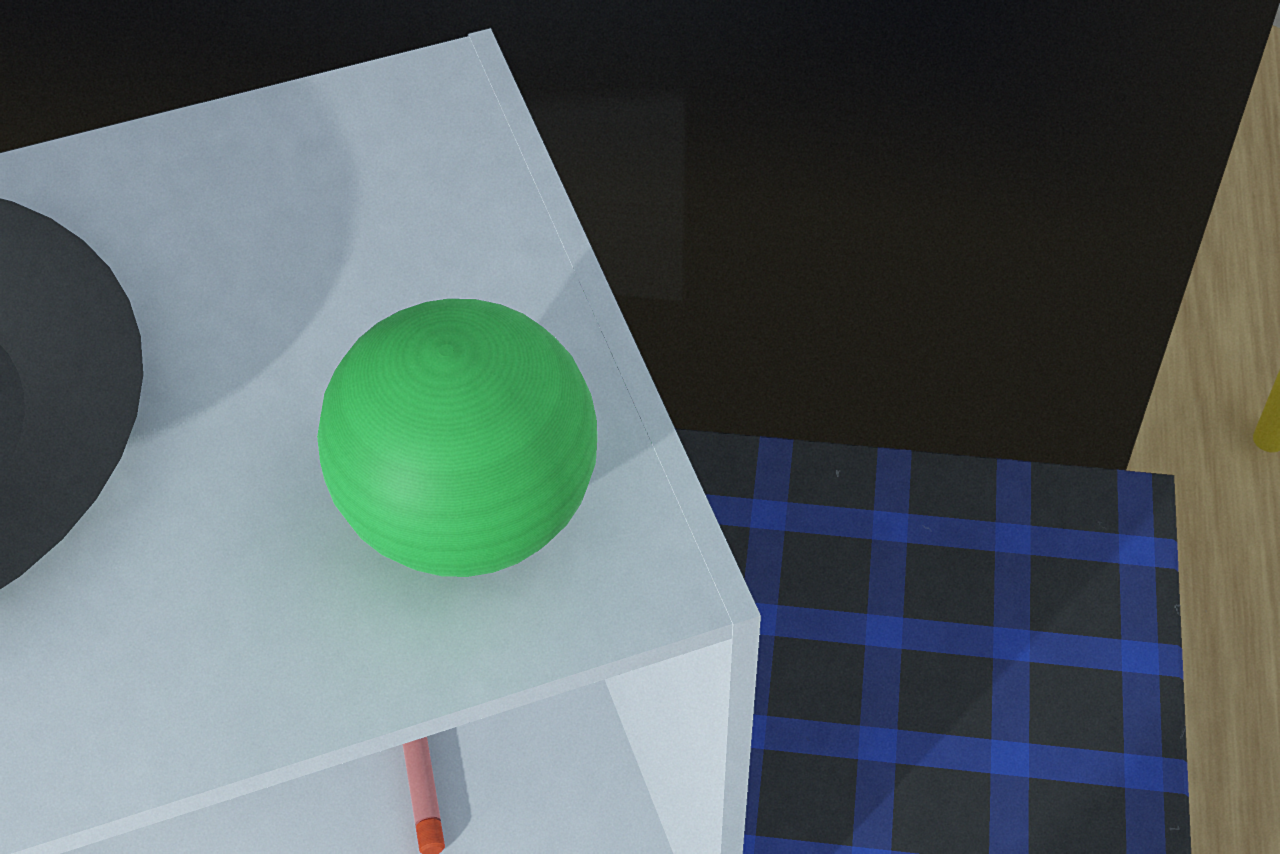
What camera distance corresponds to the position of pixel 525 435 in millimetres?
443

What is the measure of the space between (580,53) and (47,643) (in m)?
0.379

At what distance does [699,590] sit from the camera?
0.485 m

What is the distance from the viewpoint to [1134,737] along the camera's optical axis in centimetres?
70.7

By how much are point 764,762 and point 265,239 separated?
10.73 inches

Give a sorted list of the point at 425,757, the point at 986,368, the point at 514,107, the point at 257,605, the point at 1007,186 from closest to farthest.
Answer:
1. the point at 257,605
2. the point at 514,107
3. the point at 425,757
4. the point at 1007,186
5. the point at 986,368

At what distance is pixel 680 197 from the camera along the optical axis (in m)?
0.836

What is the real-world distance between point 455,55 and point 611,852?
0.274 metres

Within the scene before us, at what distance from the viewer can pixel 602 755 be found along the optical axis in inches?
27.43

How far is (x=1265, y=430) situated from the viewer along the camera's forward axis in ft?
5.431

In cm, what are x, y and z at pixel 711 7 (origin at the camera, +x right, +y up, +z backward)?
(2.7, 16.0, -74.9)

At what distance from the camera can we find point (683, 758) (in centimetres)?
60.1

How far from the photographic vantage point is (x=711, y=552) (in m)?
0.490

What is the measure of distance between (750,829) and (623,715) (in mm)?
59

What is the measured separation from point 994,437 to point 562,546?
0.490 m

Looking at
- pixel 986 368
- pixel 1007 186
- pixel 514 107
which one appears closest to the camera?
pixel 514 107

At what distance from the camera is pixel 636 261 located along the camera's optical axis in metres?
0.872

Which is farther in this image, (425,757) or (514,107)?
(425,757)

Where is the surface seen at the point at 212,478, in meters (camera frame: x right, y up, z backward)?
(-0.110, -0.013, -0.506)

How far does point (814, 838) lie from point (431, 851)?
0.435 ft

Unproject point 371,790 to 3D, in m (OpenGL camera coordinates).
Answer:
(-0.094, -0.127, -0.690)

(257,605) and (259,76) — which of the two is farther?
(259,76)

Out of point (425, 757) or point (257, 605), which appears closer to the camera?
point (257, 605)
